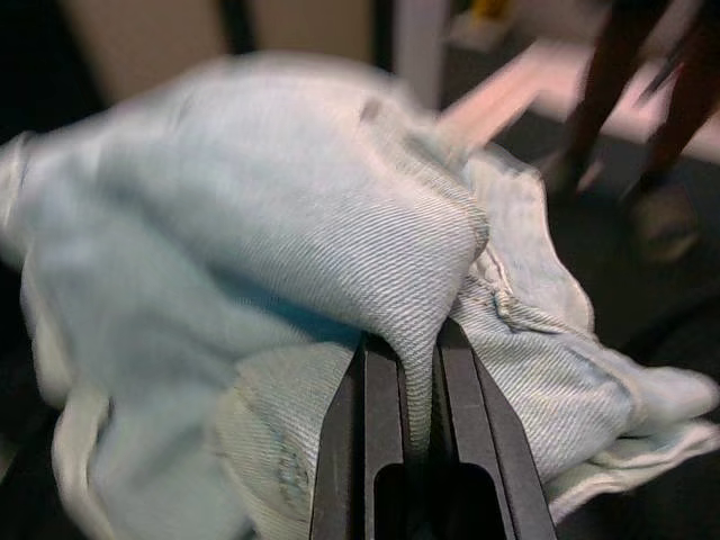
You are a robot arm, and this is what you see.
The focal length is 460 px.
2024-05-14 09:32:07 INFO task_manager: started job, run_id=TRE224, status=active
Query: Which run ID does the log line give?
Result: TRE224
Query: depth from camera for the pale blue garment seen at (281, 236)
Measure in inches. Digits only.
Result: 4.1
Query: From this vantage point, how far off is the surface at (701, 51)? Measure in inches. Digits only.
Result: 33.4
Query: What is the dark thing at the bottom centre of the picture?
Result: The jaws of a gripper
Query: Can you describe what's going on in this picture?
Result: A dark two-jawed gripper is pinching a fold of light blue denim, which bunches up and fills much of the view. The background is dark and blurry, with what look like someone's legs and feet at the upper right.
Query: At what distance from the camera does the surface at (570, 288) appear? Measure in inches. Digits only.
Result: 5.5
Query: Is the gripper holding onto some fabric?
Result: Yes, a fold of fabric is pinched between its jaws.
